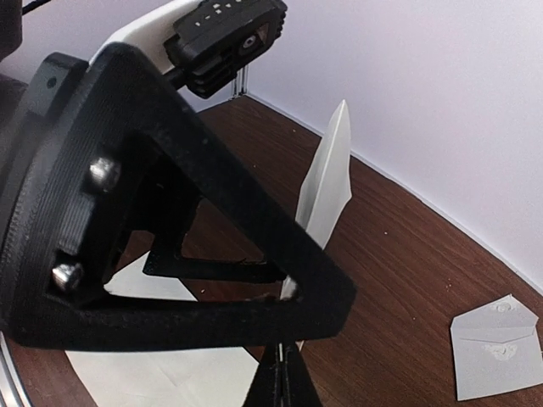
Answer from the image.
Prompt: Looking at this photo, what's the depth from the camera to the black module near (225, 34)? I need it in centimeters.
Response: 9.6 centimetres

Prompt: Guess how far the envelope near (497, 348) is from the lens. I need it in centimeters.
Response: 31.5 centimetres

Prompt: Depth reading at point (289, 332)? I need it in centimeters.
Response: 6.1 centimetres

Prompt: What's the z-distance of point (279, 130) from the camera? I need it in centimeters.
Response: 63.1 centimetres

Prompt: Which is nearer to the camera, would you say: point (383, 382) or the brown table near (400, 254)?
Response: point (383, 382)

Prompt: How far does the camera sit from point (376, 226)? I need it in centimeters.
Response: 46.6 centimetres

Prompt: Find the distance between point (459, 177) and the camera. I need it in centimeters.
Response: 47.2 centimetres

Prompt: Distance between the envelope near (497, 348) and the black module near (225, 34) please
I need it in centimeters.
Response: 51.8 centimetres

